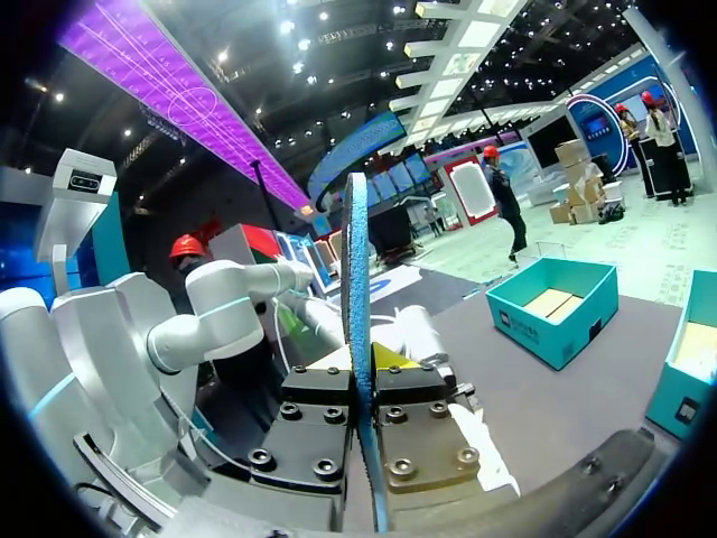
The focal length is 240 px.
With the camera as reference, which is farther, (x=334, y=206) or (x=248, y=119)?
(x=334, y=206)

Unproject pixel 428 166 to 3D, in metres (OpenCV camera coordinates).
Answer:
(2.389, -3.371, 8.095)

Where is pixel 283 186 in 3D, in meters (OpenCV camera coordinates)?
(-2.829, -2.531, 7.860)

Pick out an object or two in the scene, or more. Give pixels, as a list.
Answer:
- insole (357, 280)

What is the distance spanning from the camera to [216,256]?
16.412ft

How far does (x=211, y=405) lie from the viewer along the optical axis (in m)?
2.792

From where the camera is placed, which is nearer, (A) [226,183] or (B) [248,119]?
(B) [248,119]

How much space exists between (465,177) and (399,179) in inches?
94.86

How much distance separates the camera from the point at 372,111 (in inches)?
281.87

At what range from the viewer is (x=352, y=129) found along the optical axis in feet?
25.481

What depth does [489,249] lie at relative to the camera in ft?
14.801

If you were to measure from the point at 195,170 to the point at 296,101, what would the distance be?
3883mm

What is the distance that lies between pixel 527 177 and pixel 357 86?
254.28 inches

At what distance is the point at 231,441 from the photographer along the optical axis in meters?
1.705

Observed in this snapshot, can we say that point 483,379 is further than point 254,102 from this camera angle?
No

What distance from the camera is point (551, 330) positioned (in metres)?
0.386

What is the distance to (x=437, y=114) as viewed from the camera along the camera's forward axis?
7467 mm

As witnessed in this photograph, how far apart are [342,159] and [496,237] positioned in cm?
554.5
